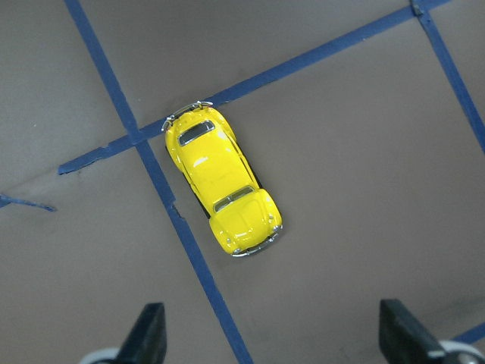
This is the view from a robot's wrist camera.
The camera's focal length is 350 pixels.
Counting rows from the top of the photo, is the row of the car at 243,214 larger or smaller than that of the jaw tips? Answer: Smaller
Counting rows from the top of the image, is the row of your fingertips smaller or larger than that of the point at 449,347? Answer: Smaller
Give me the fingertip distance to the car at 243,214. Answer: Around 8.7 centimeters
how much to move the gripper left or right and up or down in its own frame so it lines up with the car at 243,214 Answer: 1.2 centimeters to the left; 2.7 centimeters up
